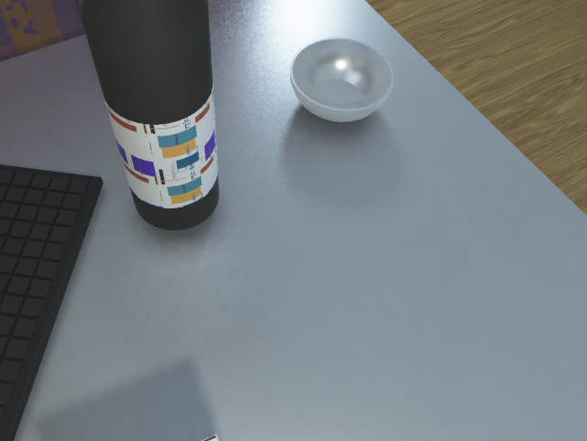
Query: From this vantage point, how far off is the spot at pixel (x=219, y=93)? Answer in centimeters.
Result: 66.6 centimeters
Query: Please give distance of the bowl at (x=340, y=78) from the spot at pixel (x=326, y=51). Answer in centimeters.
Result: 3.6 centimeters
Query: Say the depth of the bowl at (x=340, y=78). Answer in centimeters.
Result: 68.7 centimeters
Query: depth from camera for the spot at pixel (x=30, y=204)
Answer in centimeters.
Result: 54.8 centimeters
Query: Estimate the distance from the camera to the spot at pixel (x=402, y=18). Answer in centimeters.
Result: 185.4 centimeters
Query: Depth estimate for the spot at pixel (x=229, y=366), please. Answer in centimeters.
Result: 49.2 centimeters
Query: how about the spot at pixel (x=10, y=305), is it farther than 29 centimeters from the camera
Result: yes
